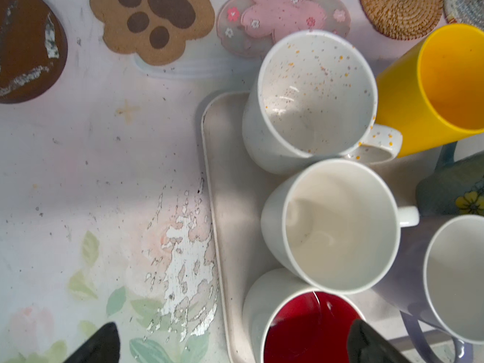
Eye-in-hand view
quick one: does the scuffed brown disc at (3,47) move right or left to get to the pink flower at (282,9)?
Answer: Right
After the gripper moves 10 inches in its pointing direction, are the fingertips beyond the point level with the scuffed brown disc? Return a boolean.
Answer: True
